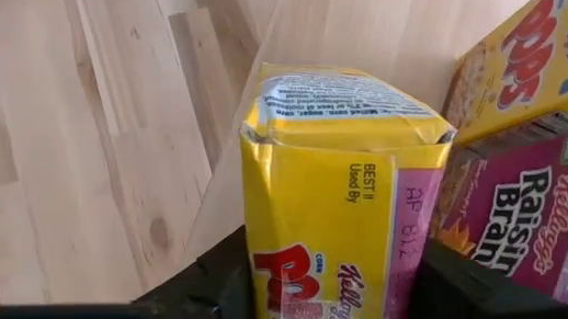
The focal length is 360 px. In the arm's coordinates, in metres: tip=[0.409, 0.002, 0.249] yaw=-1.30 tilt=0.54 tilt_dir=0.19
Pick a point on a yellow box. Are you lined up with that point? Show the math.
Yellow box: pixel (344, 141)
Where the gripper would land: (325, 228)
Error right in the picture: about -0.003 m
Error up in the picture: about 0.015 m
Picture right, in the arm's axes = (cos(yaw), sin(yaw)) = (cos(-1.30), sin(-1.30)) = (0.267, -0.964)
Picture up, in the arm's axes = (-sin(yaw), cos(yaw)) = (0.964, 0.267)
Move = error right * picture right + error up * picture up = -0.003 * (0.267, -0.964) + 0.015 * (0.964, 0.267) = (0.014, 0.007) m
Goal = tip + move = (0.409, 0.002) + (0.014, 0.007) = (0.423, 0.009) m
Length of the move = sqrt(0.014^2 + 0.007^2) = 0.016 m
Lined up (within 0.02 m)? 0.016 < 0.02, so yes
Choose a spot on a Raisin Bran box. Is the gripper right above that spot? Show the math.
Raisin Bran box: pixel (534, 216)
Where the gripper would land: (325, 228)
Error right in the picture: about 0.076 m
Error up in the picture: about 0.005 m
Picture right, in the arm's axes = (cos(yaw), sin(yaw)) = (cos(-1.30), sin(-1.30)) = (0.267, -0.964)
Picture up, in the arm's axes = (-sin(yaw), cos(yaw)) = (0.964, 0.267)
Move = error right * picture right + error up * picture up = 0.076 * (0.267, -0.964) + 0.005 * (0.964, 0.267) = (0.025, -0.072) m
Goal = tip + move = (0.409, 0.002) + (0.025, -0.072) = (0.434, -0.070) m
Length of the move = sqrt(0.025^2 + (-0.072)^2) = 0.076 m
Lined up (within 0.02 m)? 0.076 >= 0.02, so no
